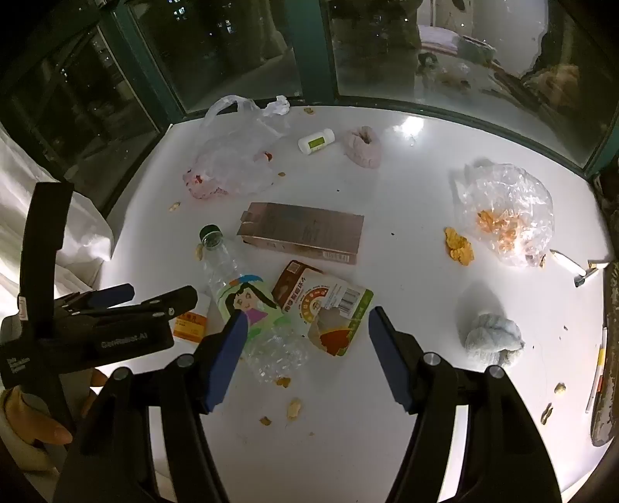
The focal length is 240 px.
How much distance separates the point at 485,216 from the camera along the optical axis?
0.904 ft

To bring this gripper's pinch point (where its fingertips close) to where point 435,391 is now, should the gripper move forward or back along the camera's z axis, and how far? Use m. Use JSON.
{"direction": "back", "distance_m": 0.070}

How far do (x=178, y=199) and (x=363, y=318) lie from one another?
0.423 meters

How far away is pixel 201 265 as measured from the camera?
35.4 cm

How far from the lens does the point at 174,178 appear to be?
18.77 inches

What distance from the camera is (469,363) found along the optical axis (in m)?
0.221

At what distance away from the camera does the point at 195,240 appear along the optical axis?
378 mm

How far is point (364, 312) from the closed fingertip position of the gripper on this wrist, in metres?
0.149

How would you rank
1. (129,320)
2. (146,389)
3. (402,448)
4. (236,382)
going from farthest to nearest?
(236,382)
(402,448)
(129,320)
(146,389)

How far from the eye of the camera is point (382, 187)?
0.358 m

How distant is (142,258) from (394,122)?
59.4 cm

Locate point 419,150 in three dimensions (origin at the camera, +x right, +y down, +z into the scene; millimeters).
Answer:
(214, -202, 383)

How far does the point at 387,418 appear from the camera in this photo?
0.215m

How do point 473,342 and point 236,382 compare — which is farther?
point 236,382

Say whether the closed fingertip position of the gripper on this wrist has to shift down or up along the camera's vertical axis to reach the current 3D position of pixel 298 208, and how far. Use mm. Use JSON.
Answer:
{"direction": "up", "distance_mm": 104}

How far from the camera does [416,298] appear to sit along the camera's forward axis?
0.894 feet

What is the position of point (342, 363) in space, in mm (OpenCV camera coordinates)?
(42, 124, 255)

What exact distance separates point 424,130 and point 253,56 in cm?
44.7

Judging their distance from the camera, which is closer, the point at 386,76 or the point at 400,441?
the point at 400,441

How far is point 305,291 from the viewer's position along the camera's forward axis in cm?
29.4

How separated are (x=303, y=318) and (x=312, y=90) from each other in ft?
1.665

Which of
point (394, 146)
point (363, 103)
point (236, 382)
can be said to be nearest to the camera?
point (236, 382)

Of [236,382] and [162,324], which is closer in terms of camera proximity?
[162,324]

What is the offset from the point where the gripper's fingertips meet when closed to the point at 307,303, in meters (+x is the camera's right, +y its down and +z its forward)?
(-0.001, 0.021, 0.157)

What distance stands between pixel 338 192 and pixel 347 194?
1.6 cm

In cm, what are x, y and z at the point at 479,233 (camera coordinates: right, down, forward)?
(26.0, -3.5, 28.8)

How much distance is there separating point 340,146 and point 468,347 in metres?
0.395
